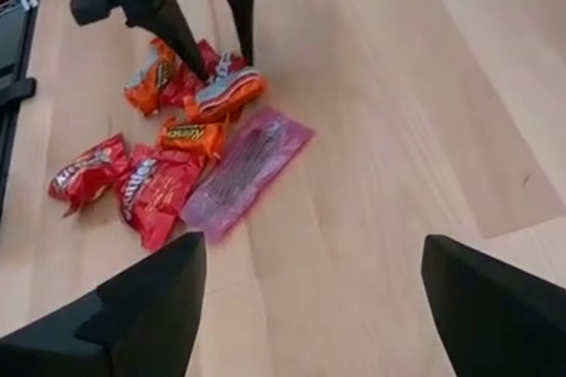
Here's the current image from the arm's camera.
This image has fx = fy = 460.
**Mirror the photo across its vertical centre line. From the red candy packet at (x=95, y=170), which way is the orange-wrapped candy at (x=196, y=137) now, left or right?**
left

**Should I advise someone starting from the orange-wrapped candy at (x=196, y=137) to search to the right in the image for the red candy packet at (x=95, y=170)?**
no

